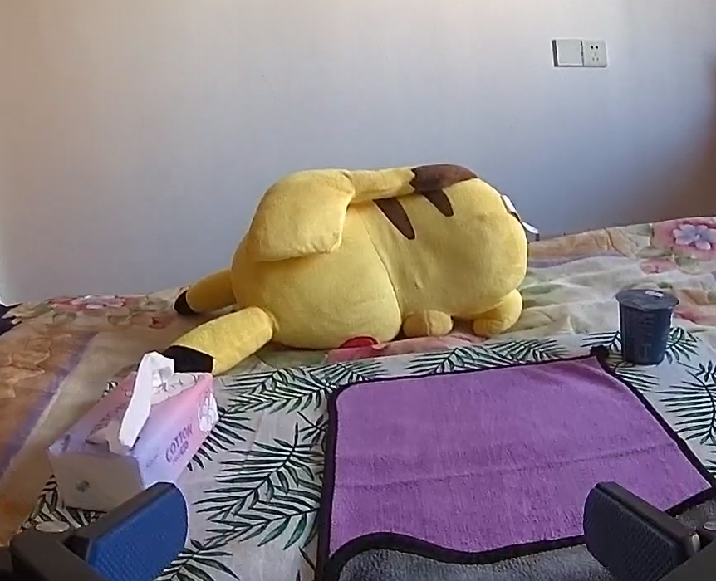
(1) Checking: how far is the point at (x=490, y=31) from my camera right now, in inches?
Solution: 65.6 in
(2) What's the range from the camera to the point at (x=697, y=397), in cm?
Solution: 51.9 cm
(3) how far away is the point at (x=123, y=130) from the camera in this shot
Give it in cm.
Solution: 170.9 cm
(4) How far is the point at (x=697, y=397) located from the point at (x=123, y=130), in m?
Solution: 1.670 m
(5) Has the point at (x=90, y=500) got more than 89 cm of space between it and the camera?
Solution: no
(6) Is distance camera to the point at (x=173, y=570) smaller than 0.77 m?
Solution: yes
